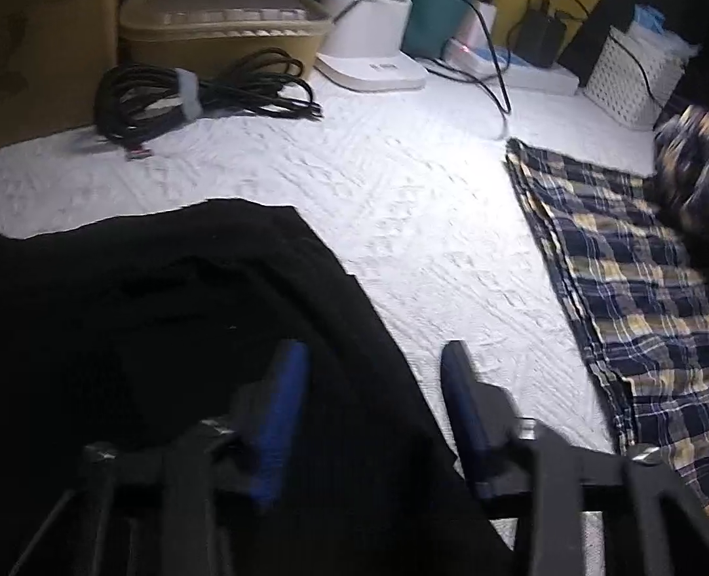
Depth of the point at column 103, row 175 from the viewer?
roughly 18.3 centimeters
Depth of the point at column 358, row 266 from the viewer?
roughly 18.8 centimeters
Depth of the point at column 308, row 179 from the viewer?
roughly 21.7 centimeters
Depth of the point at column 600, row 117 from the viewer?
roughly 41.2 centimeters
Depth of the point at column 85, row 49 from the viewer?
roughly 16.2 centimeters
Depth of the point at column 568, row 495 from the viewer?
roughly 5.7 centimeters
